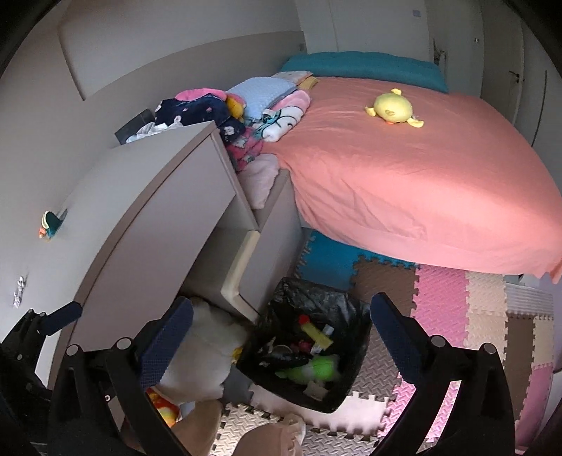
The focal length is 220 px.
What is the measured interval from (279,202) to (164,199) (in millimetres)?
445

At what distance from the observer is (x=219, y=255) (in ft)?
1.840

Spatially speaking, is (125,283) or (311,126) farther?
(311,126)

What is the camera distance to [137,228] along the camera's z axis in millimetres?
249

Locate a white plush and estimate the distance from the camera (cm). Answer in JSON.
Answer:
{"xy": [207, 354], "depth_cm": 61.7}

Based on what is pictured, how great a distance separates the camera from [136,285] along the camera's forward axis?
0.845 ft

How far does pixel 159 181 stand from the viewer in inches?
10.72

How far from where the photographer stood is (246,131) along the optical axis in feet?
2.146

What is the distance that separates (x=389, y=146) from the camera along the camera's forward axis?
653mm

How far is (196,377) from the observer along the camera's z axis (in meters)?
0.577

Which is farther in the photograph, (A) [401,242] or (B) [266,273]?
(A) [401,242]

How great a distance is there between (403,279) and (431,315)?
0.698ft

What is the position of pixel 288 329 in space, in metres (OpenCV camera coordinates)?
(0.027, 0.342, 0.743)

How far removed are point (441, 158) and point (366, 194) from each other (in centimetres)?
33.3

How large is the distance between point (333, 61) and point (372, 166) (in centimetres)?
133.5

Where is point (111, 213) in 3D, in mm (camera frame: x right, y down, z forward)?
(-242, -33, 238)

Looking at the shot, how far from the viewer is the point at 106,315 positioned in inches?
8.07
